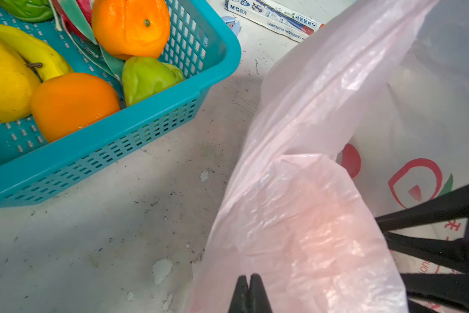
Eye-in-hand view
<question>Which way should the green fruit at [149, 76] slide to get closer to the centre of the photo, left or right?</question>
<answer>right</answer>
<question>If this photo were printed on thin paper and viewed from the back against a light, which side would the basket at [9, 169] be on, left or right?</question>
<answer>right</answer>
